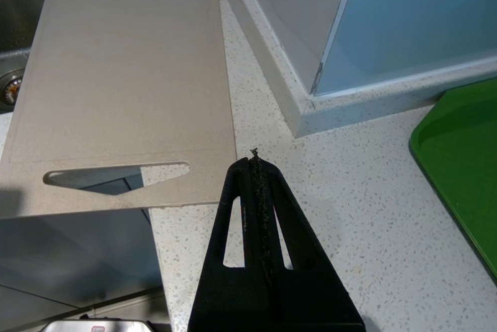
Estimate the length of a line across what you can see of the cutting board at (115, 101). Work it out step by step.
Real size ≈ 25.1 cm
Edges: (15, 109), (228, 94)
Size in pixels = √((228 - 15)² + (109 - 94)²) = 214 px
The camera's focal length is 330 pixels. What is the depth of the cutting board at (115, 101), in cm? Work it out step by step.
Depth = focal length · real size / size in pixels = 330 · 25.1 / 214 = 38.7 cm
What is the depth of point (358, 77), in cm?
32.1
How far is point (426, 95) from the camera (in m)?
0.359
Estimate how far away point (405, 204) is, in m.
0.327
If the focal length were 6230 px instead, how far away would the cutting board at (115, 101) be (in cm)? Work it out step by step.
Depth = focal length · real size / size in pixels = 6230 · 25.1 / 214 = 730.7 cm
